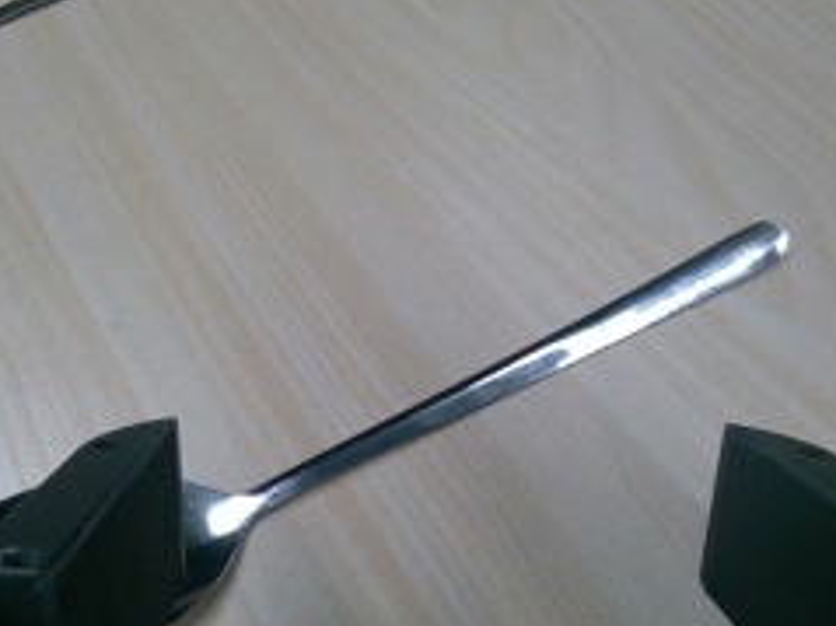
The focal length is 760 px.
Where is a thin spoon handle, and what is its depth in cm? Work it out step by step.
Location: (753, 246)
Edges: (255, 512), (784, 233)
Size in the image = √((784 − 255)² + (512 − 233)²) = 598 px
Physical size ≈ 13.5 cm
Depth = focal length × physical size / size in the image = 760 × 13.5 / 598 = 17.2 cm
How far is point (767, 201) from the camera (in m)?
0.180
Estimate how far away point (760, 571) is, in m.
0.090
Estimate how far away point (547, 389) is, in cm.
16.0
